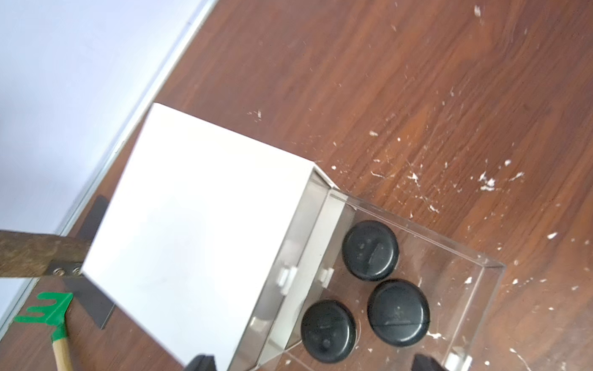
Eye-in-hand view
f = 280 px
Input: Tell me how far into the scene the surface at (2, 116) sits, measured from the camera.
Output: That's 0.399 metres.
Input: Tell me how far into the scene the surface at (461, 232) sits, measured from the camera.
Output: That's 0.266 metres.
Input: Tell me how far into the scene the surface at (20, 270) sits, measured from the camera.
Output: That's 0.361 metres.
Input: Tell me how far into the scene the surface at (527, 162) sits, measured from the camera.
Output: That's 0.258 metres.
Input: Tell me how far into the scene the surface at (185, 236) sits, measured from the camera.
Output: That's 0.204 metres.
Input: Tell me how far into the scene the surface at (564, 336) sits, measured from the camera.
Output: That's 0.220 metres.
